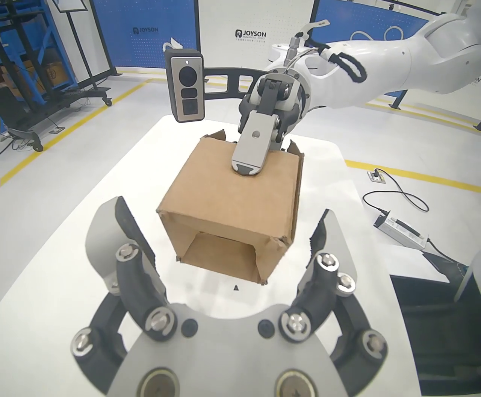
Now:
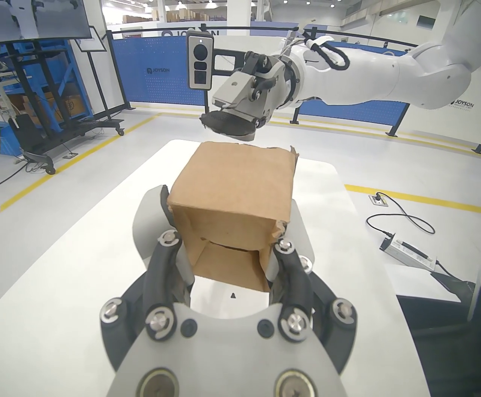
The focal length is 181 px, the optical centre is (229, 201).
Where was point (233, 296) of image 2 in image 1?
[236, 288]
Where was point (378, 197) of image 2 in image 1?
[376, 174]
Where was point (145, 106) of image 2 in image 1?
[133, 71]
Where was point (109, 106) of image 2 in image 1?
[93, 73]
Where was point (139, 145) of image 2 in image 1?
[129, 117]
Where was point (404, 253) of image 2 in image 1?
[397, 231]
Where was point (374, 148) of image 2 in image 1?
[376, 121]
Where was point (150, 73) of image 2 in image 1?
[137, 34]
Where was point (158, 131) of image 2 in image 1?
[148, 100]
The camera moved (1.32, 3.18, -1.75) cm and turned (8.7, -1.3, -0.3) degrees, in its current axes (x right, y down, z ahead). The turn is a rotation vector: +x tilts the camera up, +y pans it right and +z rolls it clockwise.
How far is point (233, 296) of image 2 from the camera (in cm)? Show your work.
Match in image 1: (236, 288)
Lens distortion: small
Corrected for the turn = (236, 288) rotated by (-8.7, 1.3, 0.3) degrees = (240, 325)
Shift in y = 325 − 296 = 29 px
Pixels from centre = 325 − 201 = 124 px
Depth = (focal length × move down − pixels from centre × move ahead) / shift = (181 × 3.18 − 124 × (-1.75)) / 29 = (575.58 − (-217)) / 29 = 792.58 / 29 = 27.3 cm
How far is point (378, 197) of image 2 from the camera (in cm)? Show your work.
Match in image 1: (376, 174)
Lens distortion: too large to triangulate
Estimated depth ≈ 144.2 cm
